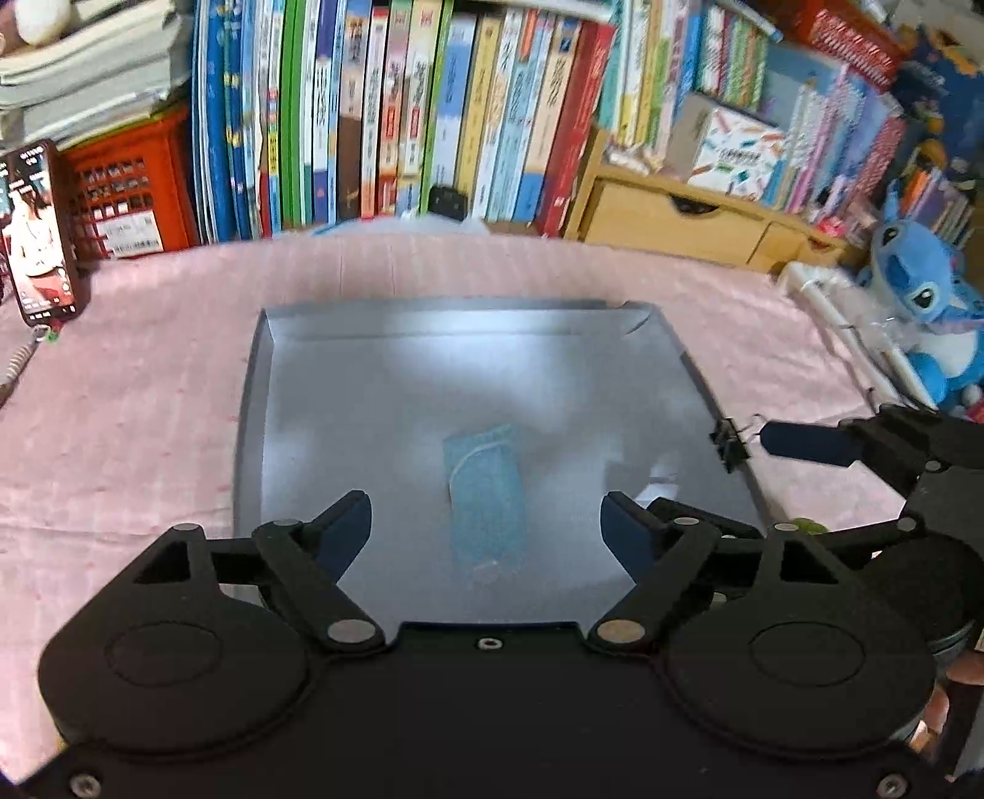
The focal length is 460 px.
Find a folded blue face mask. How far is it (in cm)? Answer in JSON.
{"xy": [486, 492], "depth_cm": 24.7}
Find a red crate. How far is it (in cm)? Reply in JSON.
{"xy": [130, 185], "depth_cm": 26.6}
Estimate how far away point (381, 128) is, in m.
0.351
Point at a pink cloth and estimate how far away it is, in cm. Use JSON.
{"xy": [123, 418], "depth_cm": 22.5}
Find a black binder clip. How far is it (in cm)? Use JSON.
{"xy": [729, 438], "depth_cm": 26.6}
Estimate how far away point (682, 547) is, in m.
0.083
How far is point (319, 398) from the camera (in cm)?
26.5
